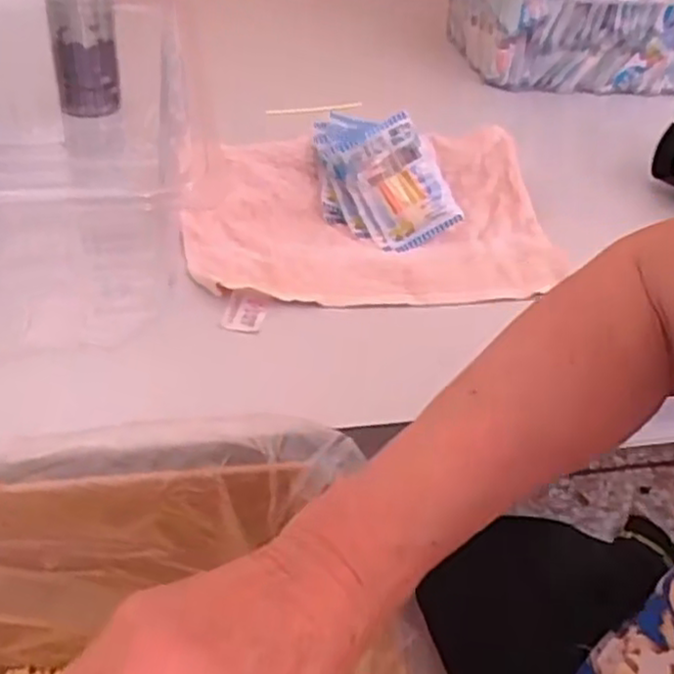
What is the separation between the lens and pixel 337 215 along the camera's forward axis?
2.023ft

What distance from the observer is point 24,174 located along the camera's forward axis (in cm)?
67.3

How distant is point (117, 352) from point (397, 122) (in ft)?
0.95

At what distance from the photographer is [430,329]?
52.2 centimetres

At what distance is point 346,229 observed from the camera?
608 millimetres

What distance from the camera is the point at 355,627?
0.842ft

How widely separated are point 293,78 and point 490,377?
119.4 centimetres

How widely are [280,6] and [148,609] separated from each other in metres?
1.28

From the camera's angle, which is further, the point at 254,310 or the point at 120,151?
the point at 120,151

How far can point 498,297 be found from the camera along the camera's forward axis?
0.55 metres

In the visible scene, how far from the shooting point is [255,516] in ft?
1.29

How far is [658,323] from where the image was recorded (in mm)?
318

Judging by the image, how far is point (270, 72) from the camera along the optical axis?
4.511ft

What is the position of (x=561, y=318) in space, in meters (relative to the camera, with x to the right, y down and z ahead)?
(0.101, -0.009, 0.322)

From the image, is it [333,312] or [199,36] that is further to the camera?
[199,36]

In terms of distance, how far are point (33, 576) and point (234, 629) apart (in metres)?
0.19

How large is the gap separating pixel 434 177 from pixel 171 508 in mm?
355

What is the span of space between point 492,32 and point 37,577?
833 millimetres

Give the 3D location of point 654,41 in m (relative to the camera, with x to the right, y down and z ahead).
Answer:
(0.410, -0.381, 0.909)

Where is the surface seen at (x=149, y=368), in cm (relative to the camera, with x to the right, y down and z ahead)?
(-12.9, 2.1, 48.4)

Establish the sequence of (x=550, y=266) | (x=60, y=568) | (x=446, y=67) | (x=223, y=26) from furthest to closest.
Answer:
(x=223, y=26)
(x=446, y=67)
(x=550, y=266)
(x=60, y=568)

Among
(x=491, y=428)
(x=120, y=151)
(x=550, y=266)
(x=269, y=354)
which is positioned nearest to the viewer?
(x=491, y=428)

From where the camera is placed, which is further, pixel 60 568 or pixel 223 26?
pixel 223 26
